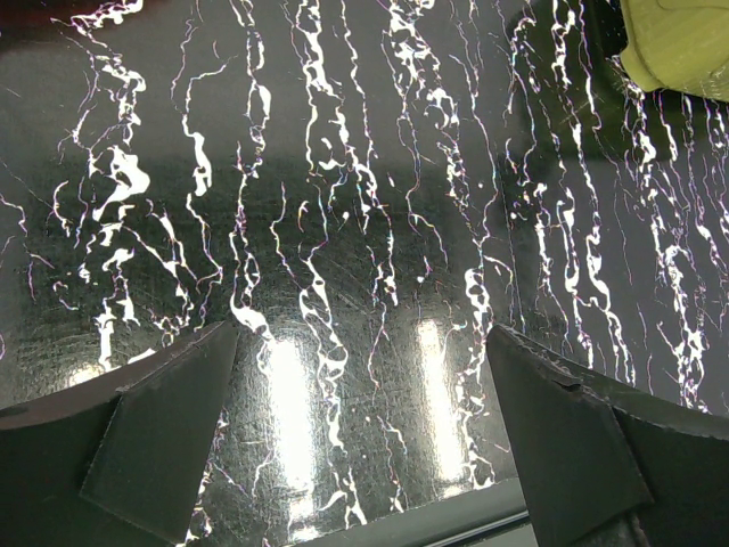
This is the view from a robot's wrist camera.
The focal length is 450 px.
which farther point <294, 169> or point <543, 234>: Point <543, 234>
more remote of point <128, 372> and point <682, 390>: Point <682, 390>
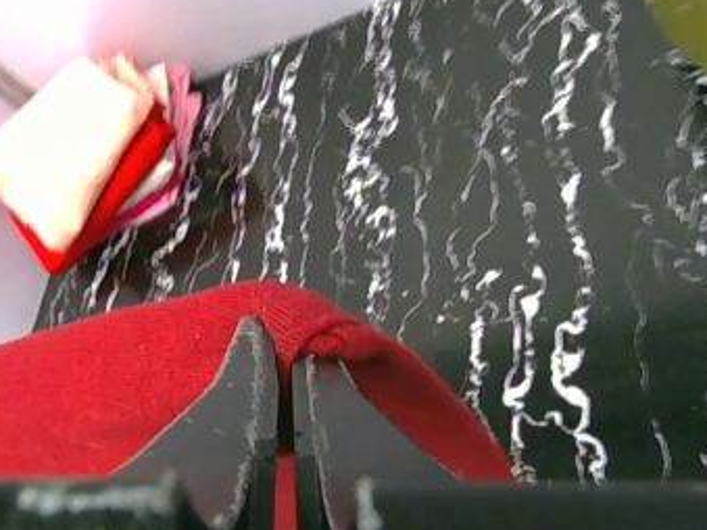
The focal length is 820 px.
which farther point <591, 140> or point <151, 80>: Point <151, 80>
more remote of point <703, 297> and point <374, 170>: Point <374, 170>
